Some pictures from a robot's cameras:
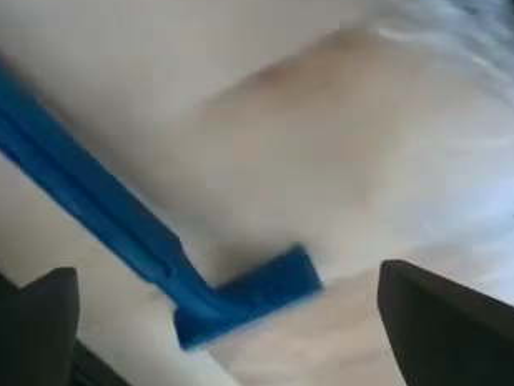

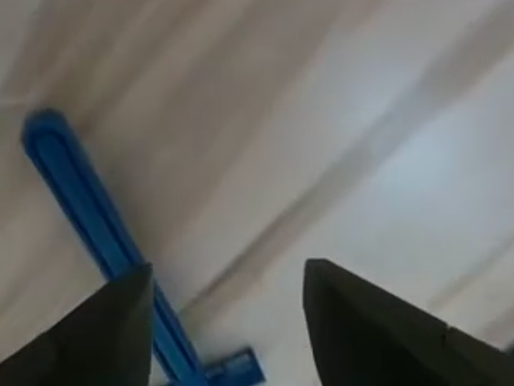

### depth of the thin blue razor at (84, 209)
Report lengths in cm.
The camera depth at the thin blue razor at (84, 209) is 12 centimetres.

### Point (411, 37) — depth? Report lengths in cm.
Seen from the camera, point (411, 37) lies at a depth of 14 centimetres.

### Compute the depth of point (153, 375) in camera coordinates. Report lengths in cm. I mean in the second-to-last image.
The camera sees point (153, 375) at a depth of 18 centimetres.

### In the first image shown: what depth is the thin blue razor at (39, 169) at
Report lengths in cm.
From the lens, the thin blue razor at (39, 169) is about 10 centimetres away.

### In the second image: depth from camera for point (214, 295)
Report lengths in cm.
The camera depth at point (214, 295) is 17 centimetres.

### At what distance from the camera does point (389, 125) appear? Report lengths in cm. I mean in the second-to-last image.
Point (389, 125) has a depth from the camera of 11 centimetres.

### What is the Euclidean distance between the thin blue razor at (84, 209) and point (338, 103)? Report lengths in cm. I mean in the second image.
The 3D distance between the thin blue razor at (84, 209) and point (338, 103) comes to 7 centimetres.

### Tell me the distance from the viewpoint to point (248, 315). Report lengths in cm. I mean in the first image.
The depth of point (248, 315) is 13 centimetres.

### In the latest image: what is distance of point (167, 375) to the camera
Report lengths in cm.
The distance from the camera to point (167, 375) comes out to 18 centimetres.

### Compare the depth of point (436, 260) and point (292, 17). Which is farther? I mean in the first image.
Of point (436, 260) and point (292, 17), the one sitting further away is point (436, 260).

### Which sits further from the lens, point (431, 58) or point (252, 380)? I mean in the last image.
Given point (252, 380) and point (431, 58), the farther one from the lens is point (252, 380).

